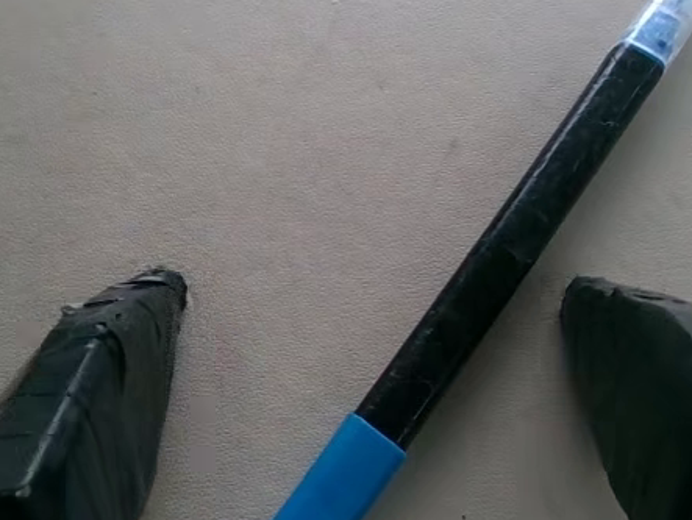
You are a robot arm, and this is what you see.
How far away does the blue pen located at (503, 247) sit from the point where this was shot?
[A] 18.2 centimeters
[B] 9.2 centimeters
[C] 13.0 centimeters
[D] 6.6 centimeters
[B] 9.2 centimeters
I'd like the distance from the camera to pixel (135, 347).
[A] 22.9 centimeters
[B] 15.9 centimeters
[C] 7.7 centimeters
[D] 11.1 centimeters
[C] 7.7 centimeters
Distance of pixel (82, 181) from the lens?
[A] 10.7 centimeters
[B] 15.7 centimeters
[A] 10.7 centimeters
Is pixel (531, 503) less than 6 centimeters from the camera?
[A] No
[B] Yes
[A] No
